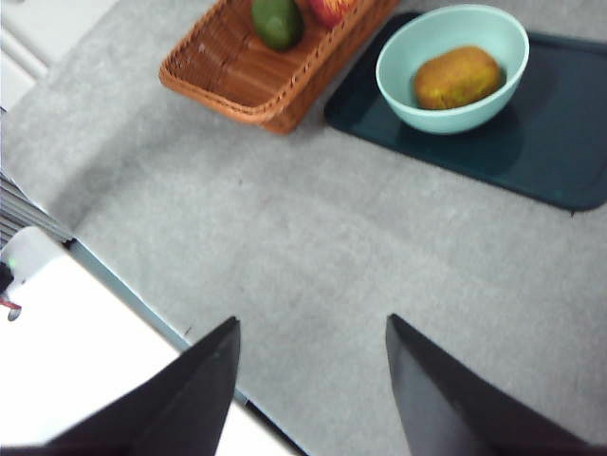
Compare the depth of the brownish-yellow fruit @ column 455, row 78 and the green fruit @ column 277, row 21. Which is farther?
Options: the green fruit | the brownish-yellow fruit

the green fruit

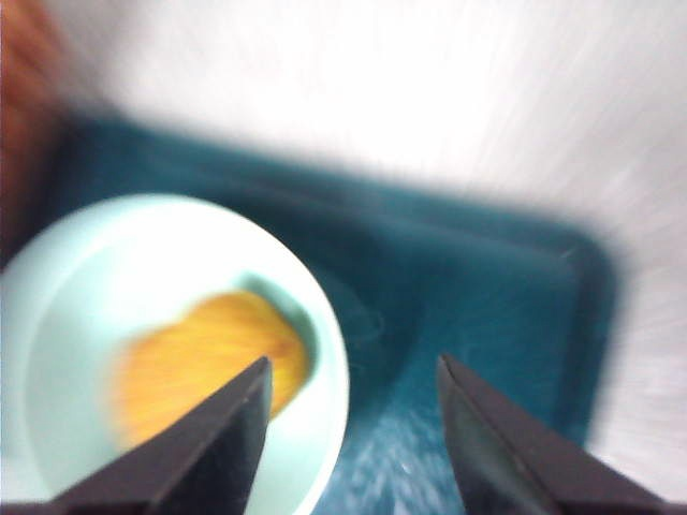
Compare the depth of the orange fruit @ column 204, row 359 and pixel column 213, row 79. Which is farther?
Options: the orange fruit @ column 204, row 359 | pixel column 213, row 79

pixel column 213, row 79

